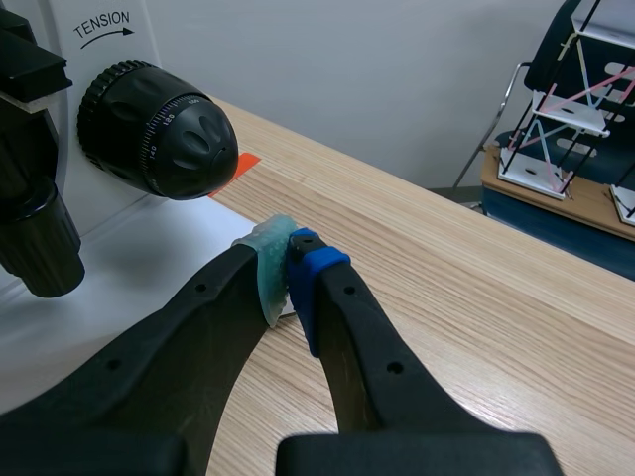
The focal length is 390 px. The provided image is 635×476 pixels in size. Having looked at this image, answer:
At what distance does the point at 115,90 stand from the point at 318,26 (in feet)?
3.38

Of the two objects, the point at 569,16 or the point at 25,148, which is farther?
the point at 569,16

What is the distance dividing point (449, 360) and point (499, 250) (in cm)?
12.7

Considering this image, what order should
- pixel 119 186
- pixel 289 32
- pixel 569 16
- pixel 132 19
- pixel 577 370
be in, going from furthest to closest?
pixel 289 32 → pixel 569 16 → pixel 577 370 → pixel 119 186 → pixel 132 19

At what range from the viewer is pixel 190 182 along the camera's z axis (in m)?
0.17

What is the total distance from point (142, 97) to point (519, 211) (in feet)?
3.04

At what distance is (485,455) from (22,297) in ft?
0.67

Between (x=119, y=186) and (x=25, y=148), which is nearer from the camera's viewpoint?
(x=25, y=148)

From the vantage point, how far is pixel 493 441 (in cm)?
4.5

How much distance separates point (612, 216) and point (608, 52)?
1.186ft

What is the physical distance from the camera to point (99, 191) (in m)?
0.19

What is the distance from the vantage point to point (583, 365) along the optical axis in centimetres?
26.9

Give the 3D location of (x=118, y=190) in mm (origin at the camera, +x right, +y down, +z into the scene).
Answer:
(-107, -24, 202)

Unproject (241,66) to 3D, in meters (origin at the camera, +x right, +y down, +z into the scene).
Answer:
(-0.227, -0.467, 1.065)

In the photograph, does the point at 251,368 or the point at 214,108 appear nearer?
the point at 214,108

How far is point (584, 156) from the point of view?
0.92 m

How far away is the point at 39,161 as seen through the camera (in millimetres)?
147

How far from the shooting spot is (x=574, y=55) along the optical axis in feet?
2.75

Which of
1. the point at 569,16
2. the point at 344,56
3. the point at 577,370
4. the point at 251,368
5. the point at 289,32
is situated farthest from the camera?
the point at 344,56

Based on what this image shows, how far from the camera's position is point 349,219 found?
0.34 meters

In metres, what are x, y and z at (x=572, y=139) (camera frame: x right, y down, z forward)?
(0.610, -0.237, 0.939)

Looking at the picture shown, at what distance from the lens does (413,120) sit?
1.31 meters

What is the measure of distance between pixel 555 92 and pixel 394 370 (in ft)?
3.42
